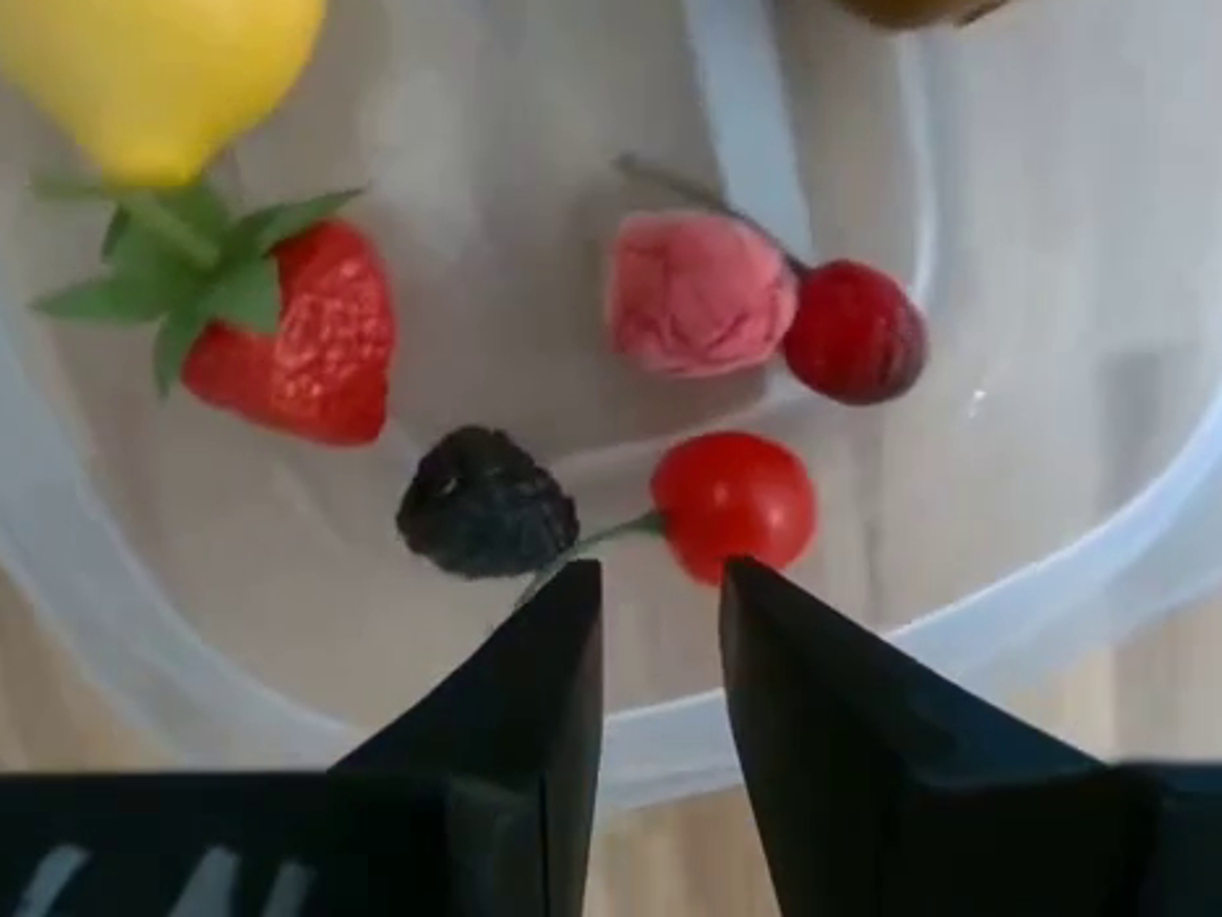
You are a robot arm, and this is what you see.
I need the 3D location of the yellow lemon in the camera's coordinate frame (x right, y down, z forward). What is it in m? (-0.052, -0.046, 0.099)
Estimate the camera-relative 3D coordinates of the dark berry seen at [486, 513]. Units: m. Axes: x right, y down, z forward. (-0.017, 0.010, 0.136)
